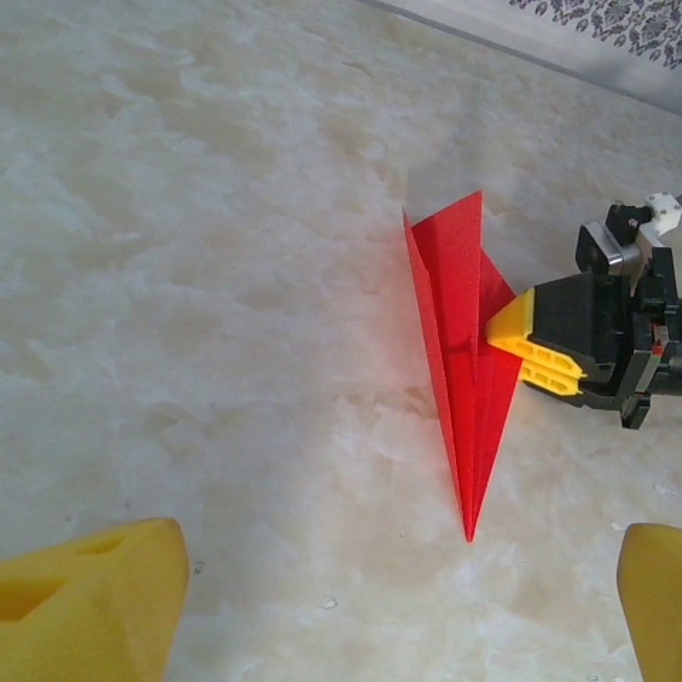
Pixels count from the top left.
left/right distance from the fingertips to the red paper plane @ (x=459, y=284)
right: 3 centimetres

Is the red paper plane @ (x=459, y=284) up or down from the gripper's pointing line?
down

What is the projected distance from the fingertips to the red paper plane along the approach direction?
about 24 centimetres

